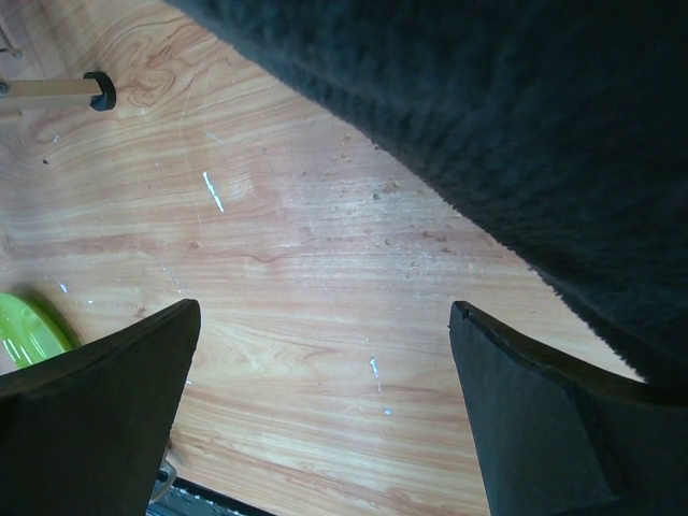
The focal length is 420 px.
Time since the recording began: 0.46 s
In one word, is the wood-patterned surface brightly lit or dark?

Bright

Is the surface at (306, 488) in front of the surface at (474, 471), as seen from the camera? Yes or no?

no

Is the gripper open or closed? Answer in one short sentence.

The gripper is open.

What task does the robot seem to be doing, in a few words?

Possibly handling a dark, fuzzy cloth

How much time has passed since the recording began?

0.46 s

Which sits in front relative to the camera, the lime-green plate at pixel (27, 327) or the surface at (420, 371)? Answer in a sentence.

It's the surface at (420, 371).

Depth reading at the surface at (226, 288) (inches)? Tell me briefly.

11.2 in from the camera.

